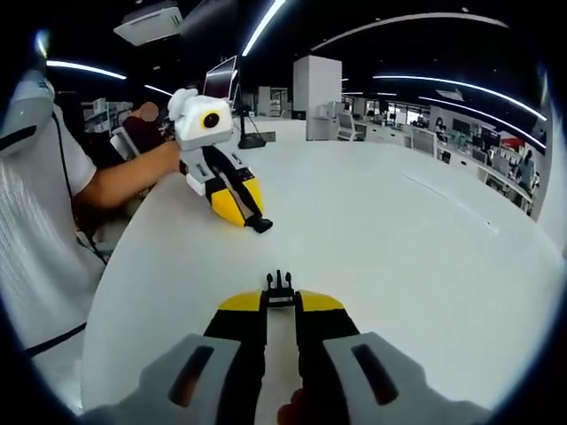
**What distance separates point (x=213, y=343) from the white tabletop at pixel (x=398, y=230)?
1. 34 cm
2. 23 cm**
2.

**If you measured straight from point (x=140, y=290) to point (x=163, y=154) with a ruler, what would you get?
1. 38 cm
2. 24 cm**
2.

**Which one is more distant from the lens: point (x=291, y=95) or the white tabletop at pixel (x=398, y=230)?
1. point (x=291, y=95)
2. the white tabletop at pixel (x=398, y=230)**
1.

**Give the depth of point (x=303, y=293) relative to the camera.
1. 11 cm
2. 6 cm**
1.

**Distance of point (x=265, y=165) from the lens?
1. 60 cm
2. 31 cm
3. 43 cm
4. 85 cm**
3.

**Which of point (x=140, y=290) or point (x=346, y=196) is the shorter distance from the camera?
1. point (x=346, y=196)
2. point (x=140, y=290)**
2.

